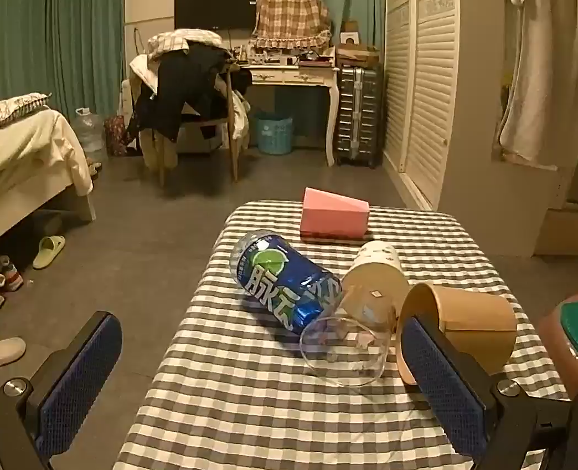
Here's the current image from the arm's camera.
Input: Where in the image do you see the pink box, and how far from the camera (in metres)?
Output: (331, 213), 0.460 m
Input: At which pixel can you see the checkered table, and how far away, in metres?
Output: (252, 448), 0.208 m
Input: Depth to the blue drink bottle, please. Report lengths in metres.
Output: 0.299 m or so.
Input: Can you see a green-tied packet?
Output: No.
